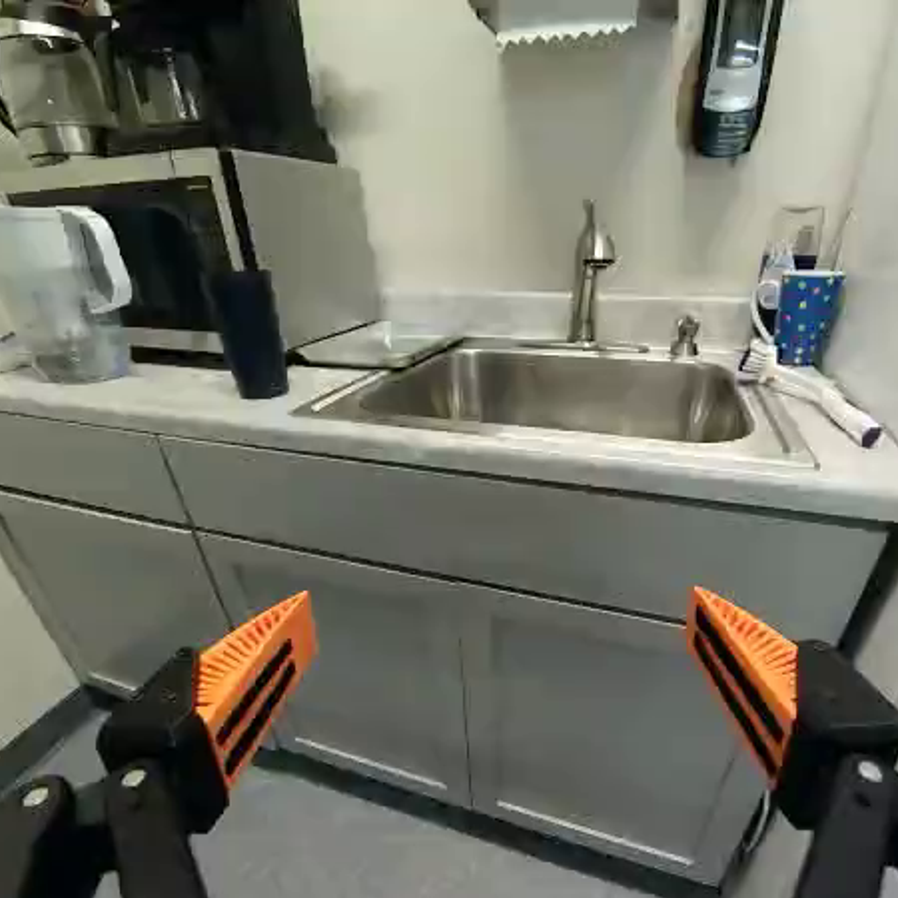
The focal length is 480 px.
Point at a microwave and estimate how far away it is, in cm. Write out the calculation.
Position in the image: (196, 218)
Opposite edges: (184, 151), (195, 352)
Size in pixels = sqrt((195 - 184)**2 + (352 - 151)**2) = 201 px
Physical size ~ 30.2 cm
Depth = focal length * physical size / size in pixels = 480 * 30.2 / 201 = 72.1 cm
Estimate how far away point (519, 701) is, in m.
0.729
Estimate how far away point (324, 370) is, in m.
0.835
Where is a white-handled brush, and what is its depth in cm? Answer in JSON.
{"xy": [761, 368], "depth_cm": 69.4}
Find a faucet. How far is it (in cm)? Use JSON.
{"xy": [583, 320], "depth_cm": 91.4}
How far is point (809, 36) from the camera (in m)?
0.715
